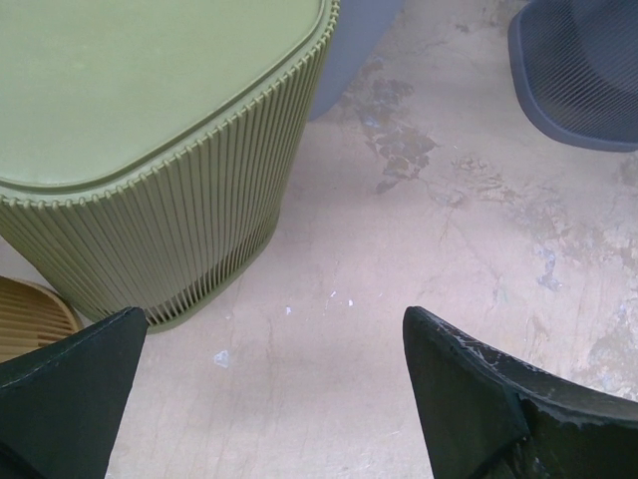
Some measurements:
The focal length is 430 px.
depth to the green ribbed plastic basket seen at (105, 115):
6.5 inches
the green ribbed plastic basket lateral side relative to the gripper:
left
